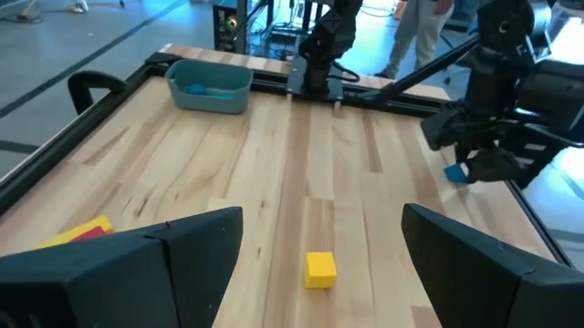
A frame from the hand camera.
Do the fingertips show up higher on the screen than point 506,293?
yes
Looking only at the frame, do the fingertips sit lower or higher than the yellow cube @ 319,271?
higher
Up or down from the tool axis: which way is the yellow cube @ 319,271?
down
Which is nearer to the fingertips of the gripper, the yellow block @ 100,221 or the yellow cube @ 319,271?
the yellow cube
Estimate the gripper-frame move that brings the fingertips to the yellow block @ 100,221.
left 23.7 cm, down 12.1 cm and forward 20.2 cm
